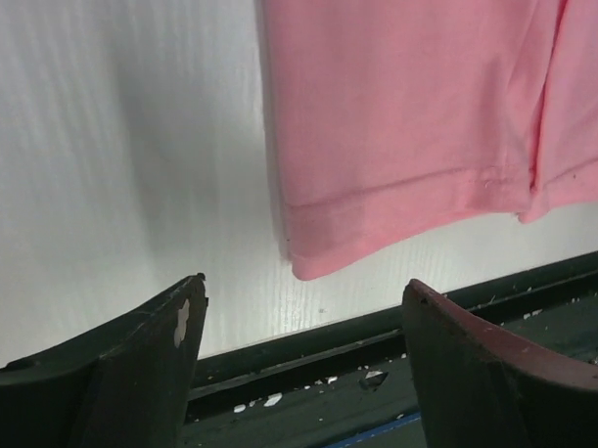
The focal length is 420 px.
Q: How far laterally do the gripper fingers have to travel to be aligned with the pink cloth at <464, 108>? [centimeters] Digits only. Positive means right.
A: +7.0
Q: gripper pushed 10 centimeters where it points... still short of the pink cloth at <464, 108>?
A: no
